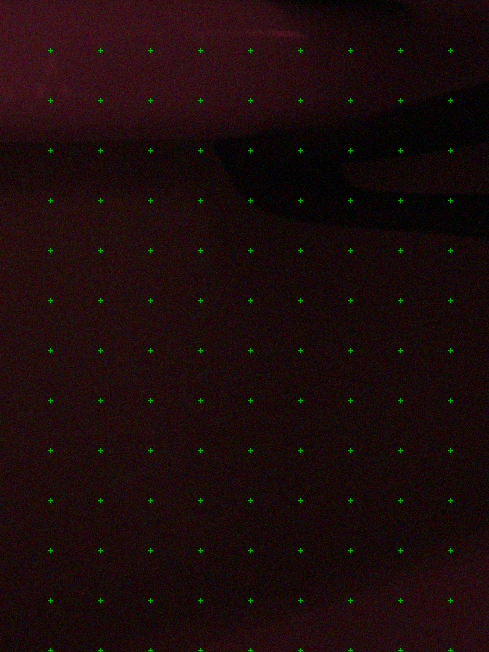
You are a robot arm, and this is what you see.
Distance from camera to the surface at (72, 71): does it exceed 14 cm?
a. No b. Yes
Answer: a.
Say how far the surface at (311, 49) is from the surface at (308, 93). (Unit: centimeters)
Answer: 0.5 cm
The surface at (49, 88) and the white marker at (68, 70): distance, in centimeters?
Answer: 0.3 cm
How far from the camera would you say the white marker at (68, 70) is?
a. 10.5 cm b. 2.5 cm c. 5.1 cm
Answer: a.
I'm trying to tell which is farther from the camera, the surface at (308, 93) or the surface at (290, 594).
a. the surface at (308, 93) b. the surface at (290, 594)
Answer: b.
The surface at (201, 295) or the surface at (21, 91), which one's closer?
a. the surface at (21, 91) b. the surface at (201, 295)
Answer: a.
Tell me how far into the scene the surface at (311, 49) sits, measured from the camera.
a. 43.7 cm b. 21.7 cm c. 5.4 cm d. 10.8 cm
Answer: d.
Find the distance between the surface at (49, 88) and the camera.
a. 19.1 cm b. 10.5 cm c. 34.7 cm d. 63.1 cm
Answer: b.
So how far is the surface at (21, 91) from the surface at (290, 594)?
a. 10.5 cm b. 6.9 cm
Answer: b.
